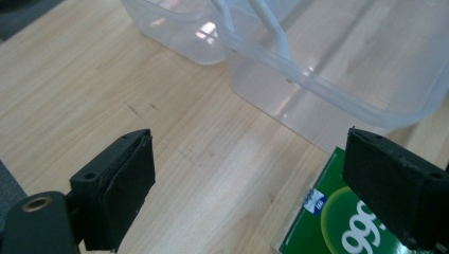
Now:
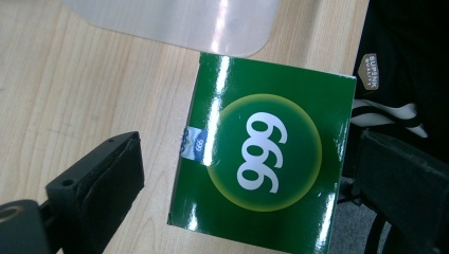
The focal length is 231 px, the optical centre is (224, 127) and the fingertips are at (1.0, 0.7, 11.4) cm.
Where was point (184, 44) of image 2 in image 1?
[296, 130]
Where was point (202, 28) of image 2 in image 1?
[316, 123]
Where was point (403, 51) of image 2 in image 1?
out of view
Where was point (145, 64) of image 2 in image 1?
[263, 132]
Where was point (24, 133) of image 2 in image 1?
[157, 143]
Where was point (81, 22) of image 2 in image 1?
[228, 89]
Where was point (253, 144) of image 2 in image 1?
[360, 220]
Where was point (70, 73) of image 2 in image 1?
[207, 117]
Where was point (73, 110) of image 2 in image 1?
[198, 142]
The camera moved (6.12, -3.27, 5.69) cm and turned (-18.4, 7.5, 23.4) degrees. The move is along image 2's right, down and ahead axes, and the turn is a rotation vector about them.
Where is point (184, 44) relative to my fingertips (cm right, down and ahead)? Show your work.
Match in image 1: (296, 130)
Lens distortion: small
With the camera's turn undone = (296, 130) rotated by (18.4, -7.5, -23.4) degrees = (248, 32)
Parallax in x = 248 - 184 = 64 px
Pixels from centre = 248 - 224 = 24 px
Depth = (focal length · move right - pixels from centre · move ahead) / parallax = (231 · 6.12 - 24 · 5.69) / 64 = (1413.72 - 136.56) / 64 = 1277.16 / 64 = 20.0 cm
Right of the camera = (x - centre x) · depth / focal length = (184 - 224) · 20.0 / 231 = -3.5 cm
Down from the camera = (y - centre y) · depth / focal length = (44 - 127) · 20.0 / 231 = -7.2 cm
Offset = (right, down, depth) - fingertips = (-3.5, -7.2, 20.0) - (1.0, 0.7, 11.4) = (-4.5, -7.9, 8.6) cm
Would the fingertips close on that exact spot? no
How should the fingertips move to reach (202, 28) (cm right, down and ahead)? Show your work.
Match in image 1: (316, 123)
Lens distortion: small
With the camera's turn undone = (316, 123) rotated by (18.4, -7.5, -23.4) degrees = (264, 17)
Parallax in x = 264 - 202 = 62 px
Pixels from centre = 264 - 224 = 40 px
Depth = (focal length · move right - pixels from centre · move ahead) / parallax = (231 · 6.12 - 40 · 5.69) / 62 = (1413.72 - 227.6) / 62 = 1186.12 / 62 = 19.1 cm
Right of the camera = (x - centre x) · depth / focal length = (202 - 224) · 19.1 / 231 = -1.8 cm
Down from the camera = (y - centre y) · depth / focal length = (28 - 127) · 19.1 / 231 = -8.2 cm
Offset = (right, down, depth) - fingertips = (-1.8, -8.2, 19.1) - (1.0, 0.7, 11.4) = (-2.8, -8.9, 7.7) cm
Would the fingertips close on that exact spot? no
